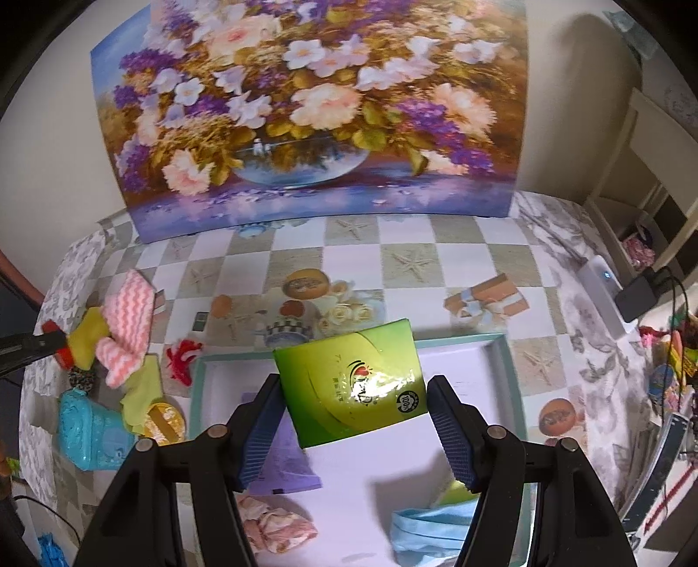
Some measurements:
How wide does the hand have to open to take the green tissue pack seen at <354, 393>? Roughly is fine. 0.06 m
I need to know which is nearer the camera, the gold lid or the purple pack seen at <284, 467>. the purple pack
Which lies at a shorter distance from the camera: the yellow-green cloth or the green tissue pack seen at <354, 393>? the green tissue pack
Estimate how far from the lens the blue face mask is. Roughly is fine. 0.14 m
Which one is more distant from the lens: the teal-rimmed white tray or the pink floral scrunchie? the teal-rimmed white tray
